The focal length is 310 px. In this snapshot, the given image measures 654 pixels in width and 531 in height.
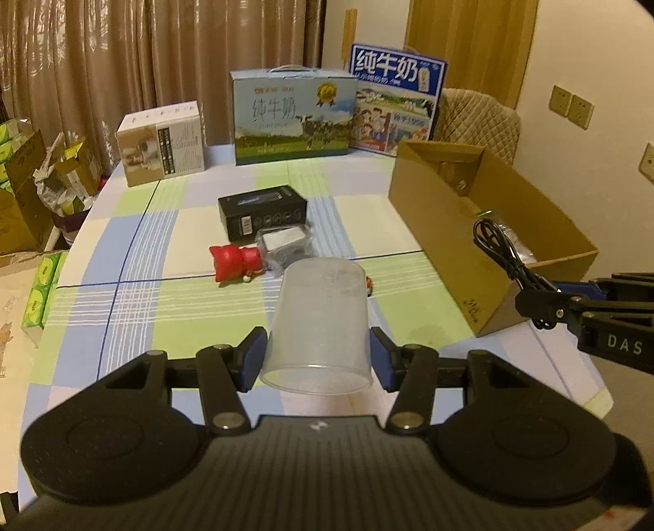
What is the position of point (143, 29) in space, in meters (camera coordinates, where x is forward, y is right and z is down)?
(0.933, -0.812, -1.068)

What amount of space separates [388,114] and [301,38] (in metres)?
0.911

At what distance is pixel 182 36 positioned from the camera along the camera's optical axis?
1078mm

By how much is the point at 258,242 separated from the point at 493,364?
395mm

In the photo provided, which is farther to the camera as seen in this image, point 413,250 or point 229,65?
point 229,65

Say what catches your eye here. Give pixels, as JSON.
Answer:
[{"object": "clear-wrapped packet", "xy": [286, 245]}]

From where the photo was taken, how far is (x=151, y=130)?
51.6 cm

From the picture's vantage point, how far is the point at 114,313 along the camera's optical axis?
349mm

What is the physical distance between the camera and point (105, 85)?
3.512ft

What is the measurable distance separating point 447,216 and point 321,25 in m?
1.350

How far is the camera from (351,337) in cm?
13.9

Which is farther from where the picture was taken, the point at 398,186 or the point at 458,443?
the point at 398,186

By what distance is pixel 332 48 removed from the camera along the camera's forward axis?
1143 millimetres

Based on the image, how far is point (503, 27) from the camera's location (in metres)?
0.621

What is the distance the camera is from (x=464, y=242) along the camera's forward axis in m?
0.376

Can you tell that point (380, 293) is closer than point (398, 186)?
Yes

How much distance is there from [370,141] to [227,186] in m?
0.389

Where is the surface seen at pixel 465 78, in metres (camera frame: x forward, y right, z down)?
(0.740, 0.453, -0.559)
